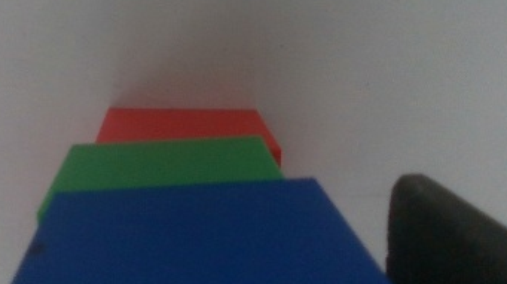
The green cube lies ahead of the gripper tips, along the gripper axis, by 4.4 cm.
From the hand's current position, the green cube is to the left.
